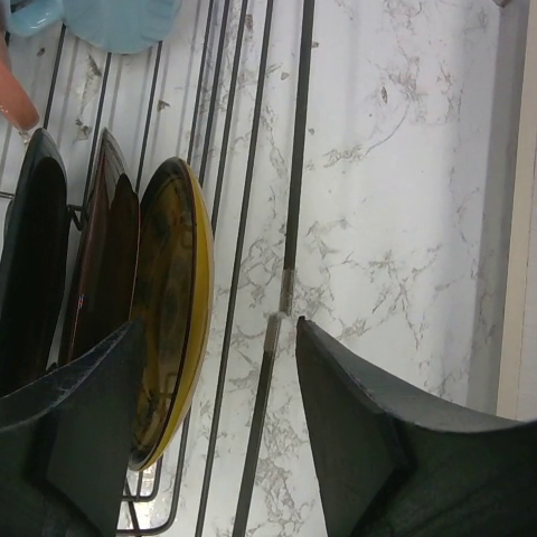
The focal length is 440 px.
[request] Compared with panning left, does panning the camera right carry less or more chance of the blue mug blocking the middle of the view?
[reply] less
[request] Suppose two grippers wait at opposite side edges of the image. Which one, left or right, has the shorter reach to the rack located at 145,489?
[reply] left
